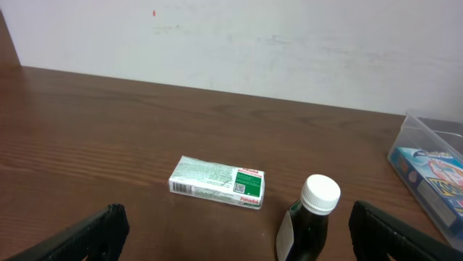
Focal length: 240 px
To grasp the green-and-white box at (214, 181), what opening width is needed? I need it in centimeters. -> My estimate is 4.9 cm.
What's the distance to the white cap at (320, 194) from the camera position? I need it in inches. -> Maybe 7.6 in.
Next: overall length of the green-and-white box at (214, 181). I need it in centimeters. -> I make the green-and-white box at (214, 181) about 12.1 cm.
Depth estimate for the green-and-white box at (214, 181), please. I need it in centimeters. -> About 30.4 cm.
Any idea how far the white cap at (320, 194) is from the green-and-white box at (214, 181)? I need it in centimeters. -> I get 14.8 cm.
